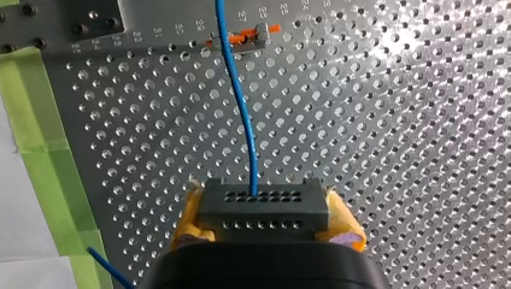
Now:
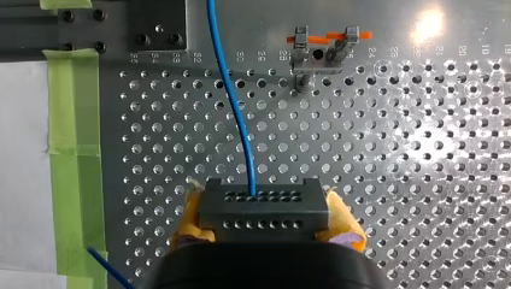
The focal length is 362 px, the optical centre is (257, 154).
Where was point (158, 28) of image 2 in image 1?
[92, 14]
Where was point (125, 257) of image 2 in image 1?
[116, 231]
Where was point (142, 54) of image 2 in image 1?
[83, 43]
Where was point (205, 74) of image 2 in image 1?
[148, 51]
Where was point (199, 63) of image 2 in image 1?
[140, 42]
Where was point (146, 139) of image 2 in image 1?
[107, 124]
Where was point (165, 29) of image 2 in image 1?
[99, 14]
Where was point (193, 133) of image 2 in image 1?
[151, 111]
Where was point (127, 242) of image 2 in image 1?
[114, 218]
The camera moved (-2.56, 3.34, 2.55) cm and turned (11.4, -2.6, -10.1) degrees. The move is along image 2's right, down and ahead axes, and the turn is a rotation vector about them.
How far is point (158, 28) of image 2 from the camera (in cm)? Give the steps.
Same point in image 1: (92, 14)
Lens distortion: small
Without the rotation = (92, 14) rotated by (-11.4, 2.6, 10.1) degrees = (139, 70)
Disparity in y = 70 - 28 = 42 px
Pixels from centre = 70 - 154 = -84 px
Depth = (focal length × move down - pixels from centre × move ahead) / disparity = (362 × 3.34 - (-84) × 2.55) / 42 = (1209.08 - (-214.2)) / 42 = 1423.28 / 42 = 33.9 cm
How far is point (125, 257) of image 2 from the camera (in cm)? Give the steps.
Same point in image 1: (116, 231)
Lens distortion: small
Without the rotation = (116, 231) rotated by (-11.4, 2.6, 10.1) degrees = (109, 282)
Disparity in y = 282 - 257 = 25 px
Pixels from centre = 282 - 154 = 128 px
Depth = (focal length × move down - pixels from centre × move ahead) / disparity = (362 × 3.34 - 128 × 2.55) / 25 = (1209.08 - 326.4) / 25 = 882.68 / 25 = 35.3 cm
